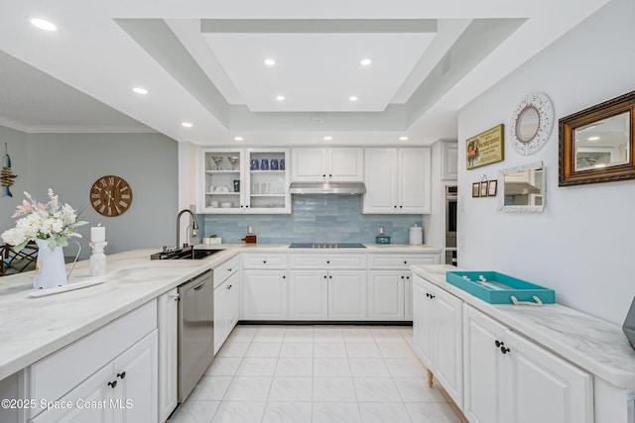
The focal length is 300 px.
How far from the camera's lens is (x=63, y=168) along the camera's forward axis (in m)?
4.16

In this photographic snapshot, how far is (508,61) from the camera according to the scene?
1.80 metres

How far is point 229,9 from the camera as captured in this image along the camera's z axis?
138 centimetres

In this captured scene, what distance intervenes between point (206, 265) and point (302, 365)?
4.11 feet

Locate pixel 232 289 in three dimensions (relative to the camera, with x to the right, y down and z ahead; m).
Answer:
(-0.95, 0.87, 3.29)

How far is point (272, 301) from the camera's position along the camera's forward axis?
11.9 feet

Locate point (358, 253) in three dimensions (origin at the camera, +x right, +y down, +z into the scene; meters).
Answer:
(0.50, 0.51, 3.62)

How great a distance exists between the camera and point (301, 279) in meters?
3.63

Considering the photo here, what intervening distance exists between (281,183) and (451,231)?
2.30 m

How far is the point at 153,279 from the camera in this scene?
1907 millimetres

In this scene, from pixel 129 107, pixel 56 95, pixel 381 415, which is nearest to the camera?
pixel 381 415

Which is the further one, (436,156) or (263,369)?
(436,156)

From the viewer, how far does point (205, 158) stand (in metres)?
4.01

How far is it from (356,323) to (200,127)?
115 inches

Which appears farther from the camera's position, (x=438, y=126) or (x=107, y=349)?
(x=438, y=126)

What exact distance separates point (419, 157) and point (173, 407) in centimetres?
365

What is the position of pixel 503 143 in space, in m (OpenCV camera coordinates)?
(1.29, -0.47, 2.04)

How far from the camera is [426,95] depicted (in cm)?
276

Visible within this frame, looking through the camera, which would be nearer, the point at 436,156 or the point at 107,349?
the point at 107,349

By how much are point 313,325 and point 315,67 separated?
9.52 feet

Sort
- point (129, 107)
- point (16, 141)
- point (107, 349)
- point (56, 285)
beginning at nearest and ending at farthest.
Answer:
point (107, 349), point (56, 285), point (129, 107), point (16, 141)

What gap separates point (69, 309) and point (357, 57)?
6.83 feet

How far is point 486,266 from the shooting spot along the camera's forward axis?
2.25 m
